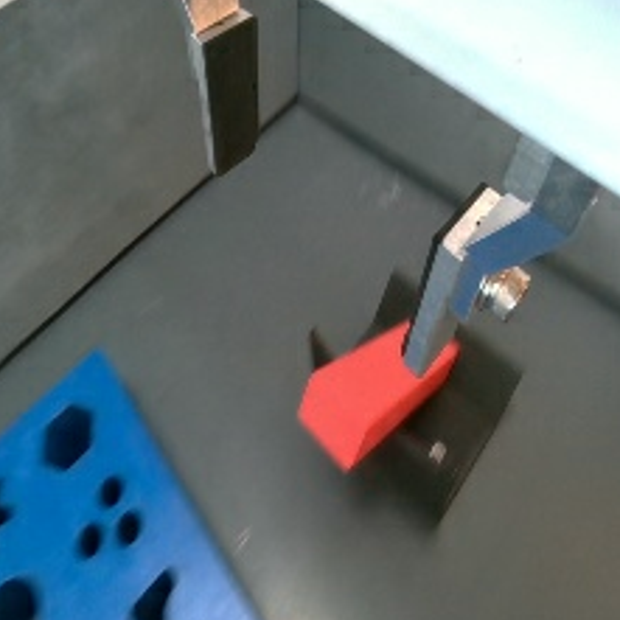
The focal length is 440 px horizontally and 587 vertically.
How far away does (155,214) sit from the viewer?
0.489m

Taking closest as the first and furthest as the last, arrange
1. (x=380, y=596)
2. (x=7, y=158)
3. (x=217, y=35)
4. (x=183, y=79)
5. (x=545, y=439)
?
(x=217, y=35), (x=380, y=596), (x=545, y=439), (x=7, y=158), (x=183, y=79)

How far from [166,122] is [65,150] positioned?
0.358 feet

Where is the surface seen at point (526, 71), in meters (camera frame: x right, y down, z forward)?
(0.032, -0.027, 0.068)

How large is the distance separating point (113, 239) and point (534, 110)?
47.0 centimetres

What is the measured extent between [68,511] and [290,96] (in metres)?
0.442

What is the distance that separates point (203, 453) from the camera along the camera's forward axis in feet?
1.187

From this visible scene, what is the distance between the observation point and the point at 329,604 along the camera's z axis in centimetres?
30.2

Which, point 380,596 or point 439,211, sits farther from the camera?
point 439,211

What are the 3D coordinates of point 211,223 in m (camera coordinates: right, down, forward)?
(-0.110, -0.073, 0.491)

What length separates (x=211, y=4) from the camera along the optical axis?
12.7 cm

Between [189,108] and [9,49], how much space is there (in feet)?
0.585

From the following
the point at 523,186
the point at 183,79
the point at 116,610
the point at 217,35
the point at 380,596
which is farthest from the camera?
the point at 183,79

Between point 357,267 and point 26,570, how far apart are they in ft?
1.082

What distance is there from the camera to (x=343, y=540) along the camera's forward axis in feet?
1.055

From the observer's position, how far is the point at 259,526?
0.330 m

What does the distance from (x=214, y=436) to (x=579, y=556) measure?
0.278 m

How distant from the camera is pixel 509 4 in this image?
6.9 centimetres

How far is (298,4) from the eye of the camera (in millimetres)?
572

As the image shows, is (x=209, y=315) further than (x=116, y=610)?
Yes

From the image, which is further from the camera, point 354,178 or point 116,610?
point 354,178

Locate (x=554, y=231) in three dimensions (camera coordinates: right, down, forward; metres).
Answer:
(0.050, -0.012, 0.092)

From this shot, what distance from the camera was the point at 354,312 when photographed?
16.43 inches
